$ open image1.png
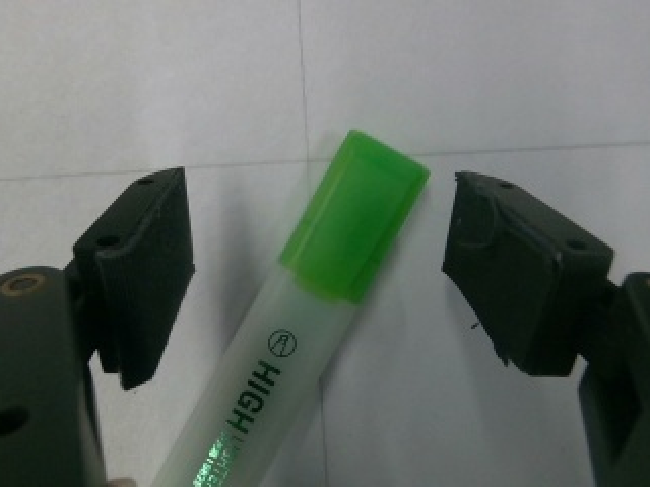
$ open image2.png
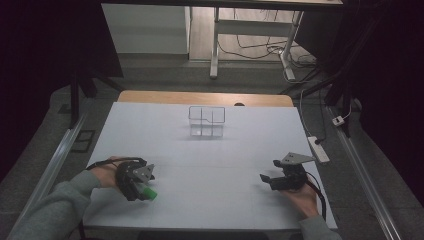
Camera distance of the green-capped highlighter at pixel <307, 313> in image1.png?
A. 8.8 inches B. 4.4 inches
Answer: B. 4.4 inches
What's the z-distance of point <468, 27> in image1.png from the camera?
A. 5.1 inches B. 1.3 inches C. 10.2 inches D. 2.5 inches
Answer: A. 5.1 inches
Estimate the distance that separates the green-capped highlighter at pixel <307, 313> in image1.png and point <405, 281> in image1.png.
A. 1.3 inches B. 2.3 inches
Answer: A. 1.3 inches
